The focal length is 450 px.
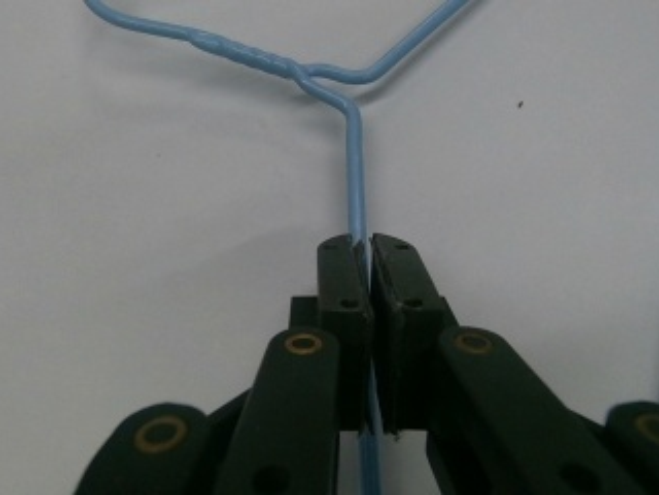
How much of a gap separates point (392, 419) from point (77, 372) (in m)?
0.079

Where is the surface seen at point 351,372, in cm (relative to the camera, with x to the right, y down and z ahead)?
(0.4, 2.2, 7.8)

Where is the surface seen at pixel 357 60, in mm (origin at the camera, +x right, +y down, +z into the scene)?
(8, -56, 135)

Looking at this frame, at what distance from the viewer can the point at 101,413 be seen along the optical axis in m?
0.105

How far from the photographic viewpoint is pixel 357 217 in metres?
0.103

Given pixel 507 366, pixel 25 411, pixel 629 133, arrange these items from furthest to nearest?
pixel 629 133 > pixel 25 411 > pixel 507 366

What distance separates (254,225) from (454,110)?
2.60 inches

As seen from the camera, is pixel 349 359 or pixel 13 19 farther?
pixel 13 19

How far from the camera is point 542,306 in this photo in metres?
0.112

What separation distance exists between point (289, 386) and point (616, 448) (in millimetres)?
43

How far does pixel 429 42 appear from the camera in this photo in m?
0.137

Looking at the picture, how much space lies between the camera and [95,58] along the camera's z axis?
0.449 ft

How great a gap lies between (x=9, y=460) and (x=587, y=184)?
161mm

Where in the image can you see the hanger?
(355, 163)

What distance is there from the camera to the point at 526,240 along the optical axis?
117 mm

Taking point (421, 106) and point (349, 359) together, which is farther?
point (421, 106)

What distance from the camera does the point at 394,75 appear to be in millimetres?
133

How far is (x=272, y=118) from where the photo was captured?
129 millimetres
